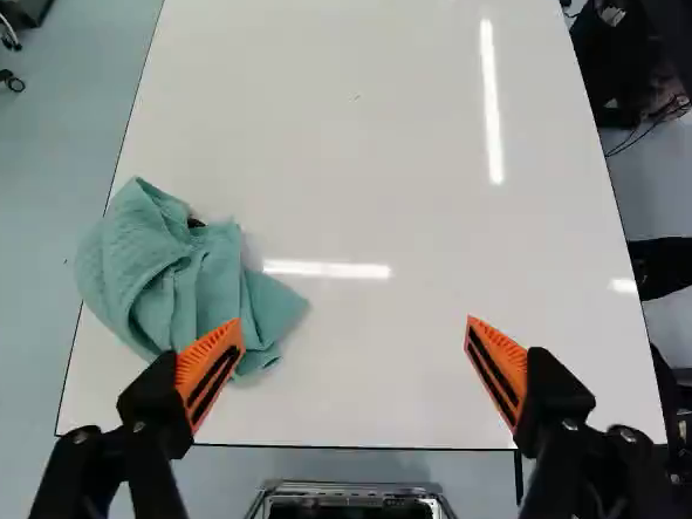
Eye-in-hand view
What depth does the camera see pixel (645, 442) at in millimetres? Digits only.
=> 91
Say the depth of pixel (670, 354). In millimetres, please. Digits only.
=> 988
I'd like the distance from the camera to pixel (521, 128). In millimetres, please. Digits only.
=> 348
At what distance from the camera does pixel (523, 27) appear in millimetres? Digits only.
=> 394
Which of pixel (548, 81) and pixel (472, 209) is at the greater distance from the camera?
=> pixel (548, 81)
How far into the scene is pixel (184, 207), counting from the camera in millimetres? Digits only.
=> 303
